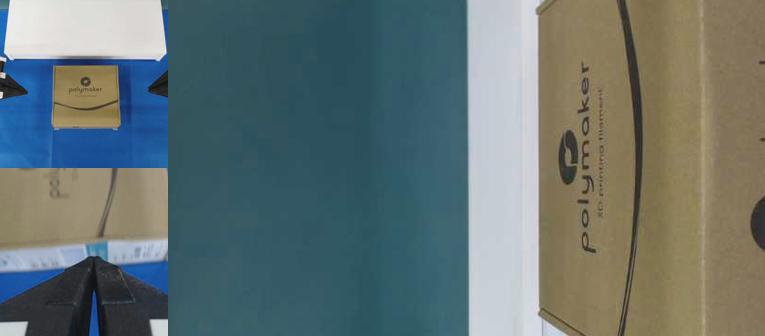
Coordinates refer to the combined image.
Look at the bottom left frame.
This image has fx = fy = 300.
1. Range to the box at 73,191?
29.7 centimeters
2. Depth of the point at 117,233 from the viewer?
28.2 centimeters
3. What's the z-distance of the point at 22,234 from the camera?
28.9 centimeters
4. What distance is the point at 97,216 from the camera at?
28.8 centimeters
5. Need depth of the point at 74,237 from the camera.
28.4 centimeters
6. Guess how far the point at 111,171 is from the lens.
30.0 centimeters
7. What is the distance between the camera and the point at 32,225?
29.1 centimeters
